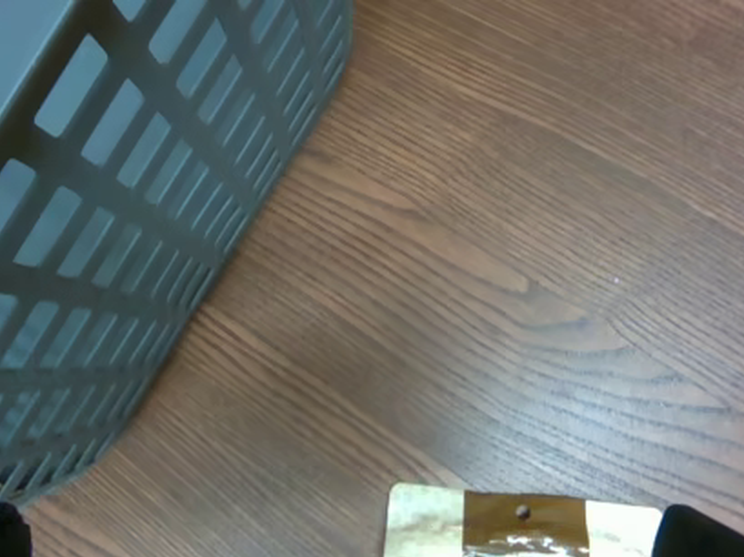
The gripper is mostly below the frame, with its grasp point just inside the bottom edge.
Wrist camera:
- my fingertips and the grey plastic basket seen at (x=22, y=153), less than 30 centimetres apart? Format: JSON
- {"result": true}
